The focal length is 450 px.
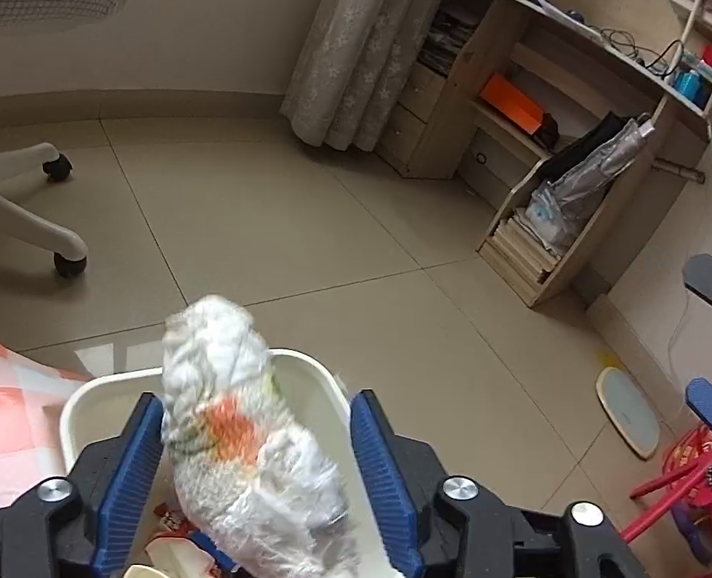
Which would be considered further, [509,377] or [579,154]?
[579,154]

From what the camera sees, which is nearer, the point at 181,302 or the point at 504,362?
the point at 181,302

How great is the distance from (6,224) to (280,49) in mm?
1023

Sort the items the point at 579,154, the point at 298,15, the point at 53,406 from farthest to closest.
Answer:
the point at 298,15 > the point at 579,154 > the point at 53,406

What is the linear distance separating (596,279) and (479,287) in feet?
1.74

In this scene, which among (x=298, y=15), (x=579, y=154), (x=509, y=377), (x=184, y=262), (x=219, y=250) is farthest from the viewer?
(x=298, y=15)

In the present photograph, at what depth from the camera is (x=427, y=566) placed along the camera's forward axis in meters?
0.07

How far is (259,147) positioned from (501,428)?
3.172 feet

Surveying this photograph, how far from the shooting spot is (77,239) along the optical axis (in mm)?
598

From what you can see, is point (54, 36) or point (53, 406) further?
point (54, 36)

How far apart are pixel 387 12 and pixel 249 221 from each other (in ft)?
2.28

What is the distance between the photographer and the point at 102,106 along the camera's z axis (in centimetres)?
101.5

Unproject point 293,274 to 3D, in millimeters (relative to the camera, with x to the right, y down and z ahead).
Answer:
(-123, -28, 885)

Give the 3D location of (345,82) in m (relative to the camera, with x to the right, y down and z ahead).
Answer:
(-0.008, -0.574, 1.162)

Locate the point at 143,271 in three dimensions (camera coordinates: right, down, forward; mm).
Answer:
(-369, -31, 720)

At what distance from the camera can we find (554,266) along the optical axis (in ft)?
3.71

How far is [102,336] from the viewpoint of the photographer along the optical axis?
1.953 ft

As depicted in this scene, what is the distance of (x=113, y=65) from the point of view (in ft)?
3.17

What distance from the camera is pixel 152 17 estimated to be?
36.96 inches

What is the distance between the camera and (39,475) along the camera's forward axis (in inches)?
8.50

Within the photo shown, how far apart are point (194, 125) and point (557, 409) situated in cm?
122.1

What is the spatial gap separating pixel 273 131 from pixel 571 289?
1.11 metres

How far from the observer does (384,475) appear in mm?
91
